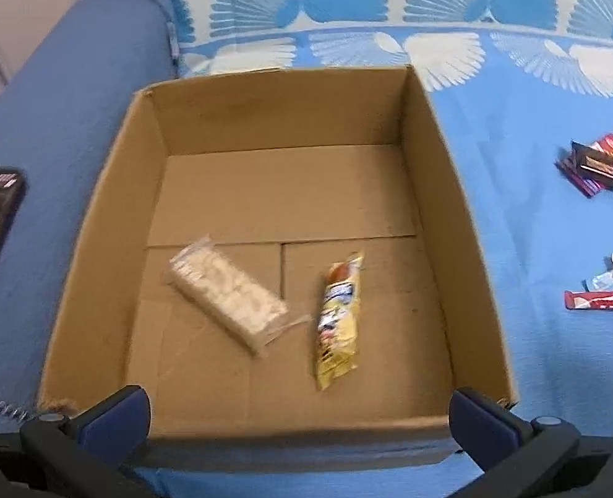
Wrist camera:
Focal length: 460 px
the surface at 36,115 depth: 38.7 centimetres
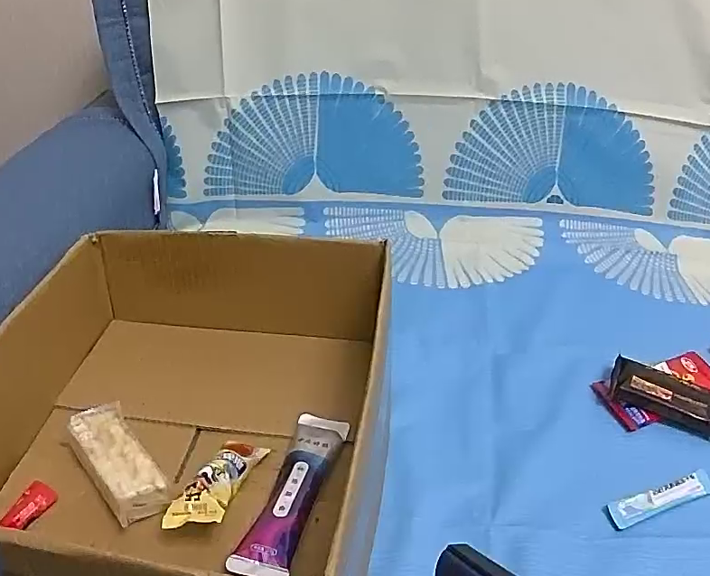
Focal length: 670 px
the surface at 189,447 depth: 50.4 centimetres
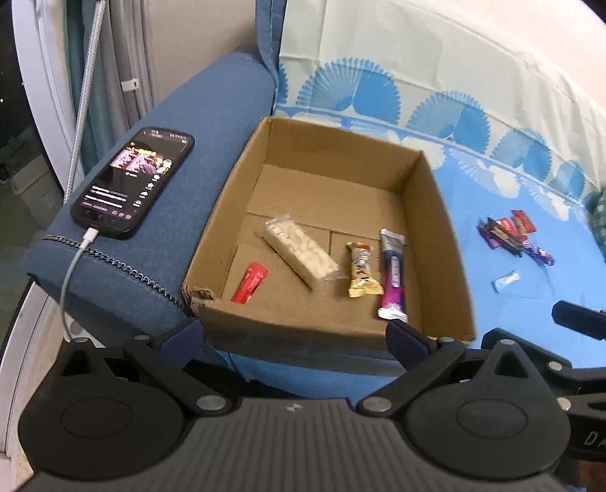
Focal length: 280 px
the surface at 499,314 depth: 39.9 centimetres
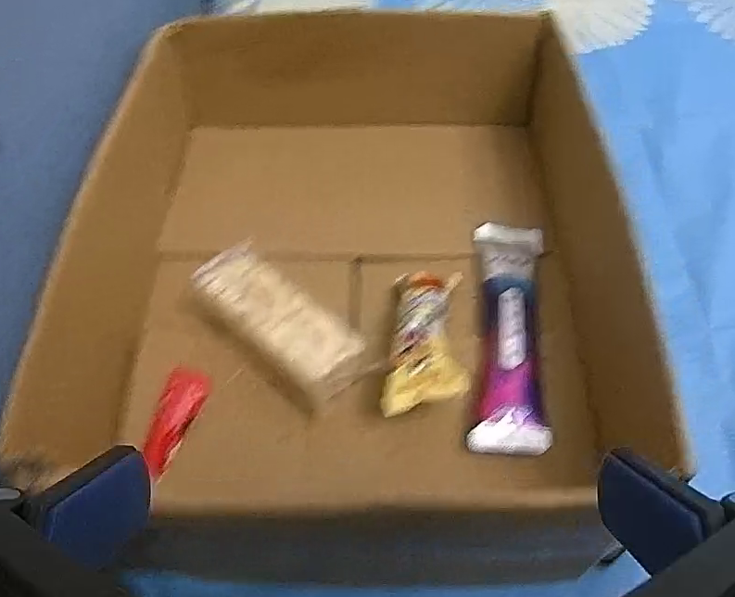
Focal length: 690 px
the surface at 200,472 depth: 35.9 centimetres
